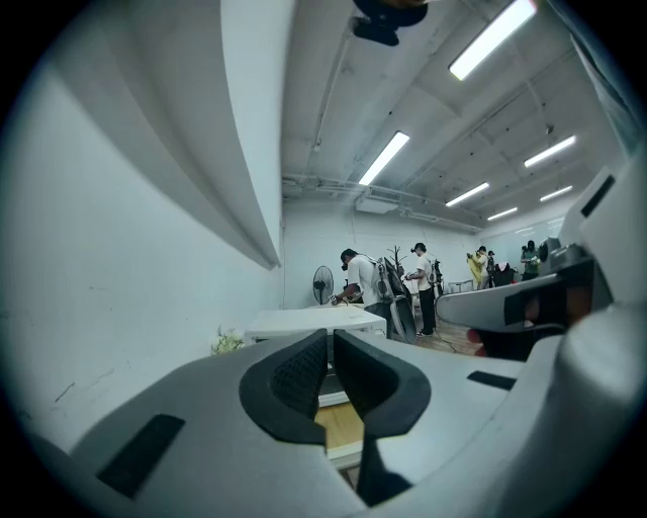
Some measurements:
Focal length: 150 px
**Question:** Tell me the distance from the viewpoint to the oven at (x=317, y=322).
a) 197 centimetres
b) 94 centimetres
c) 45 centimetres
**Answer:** c) 45 centimetres

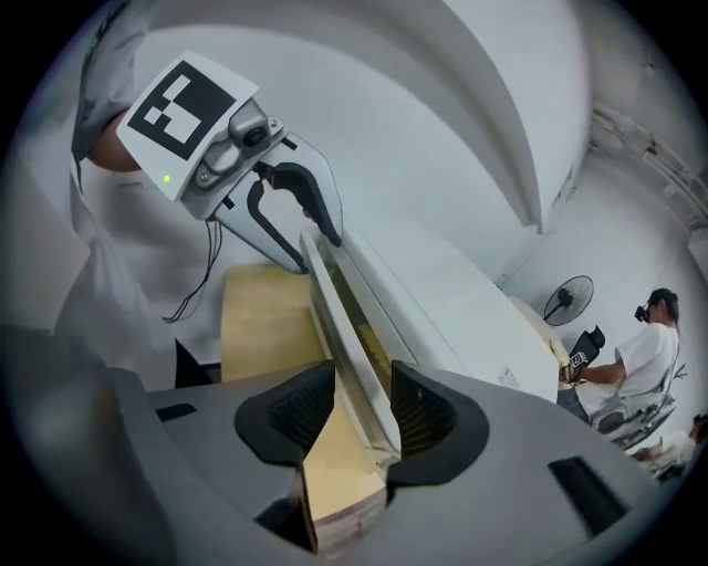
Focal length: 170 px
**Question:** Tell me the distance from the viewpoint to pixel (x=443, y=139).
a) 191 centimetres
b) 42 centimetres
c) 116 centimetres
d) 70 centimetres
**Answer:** b) 42 centimetres

